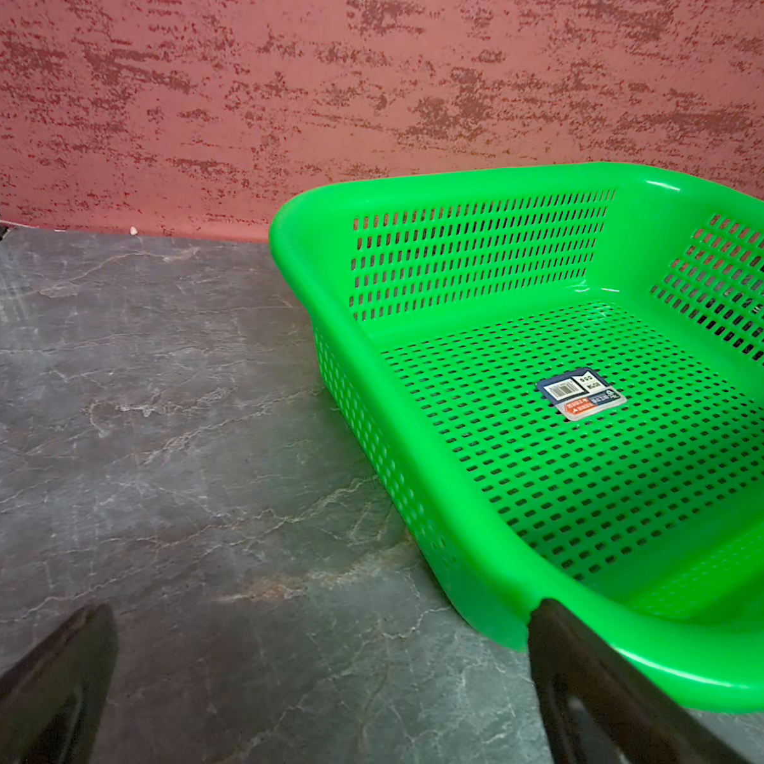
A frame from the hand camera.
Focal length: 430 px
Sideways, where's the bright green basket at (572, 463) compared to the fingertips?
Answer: right by 15.2 centimeters
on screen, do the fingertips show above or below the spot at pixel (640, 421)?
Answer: below
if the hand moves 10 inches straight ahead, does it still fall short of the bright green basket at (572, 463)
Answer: no
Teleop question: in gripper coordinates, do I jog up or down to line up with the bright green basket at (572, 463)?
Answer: down
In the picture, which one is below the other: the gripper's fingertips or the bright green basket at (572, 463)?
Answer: the gripper's fingertips
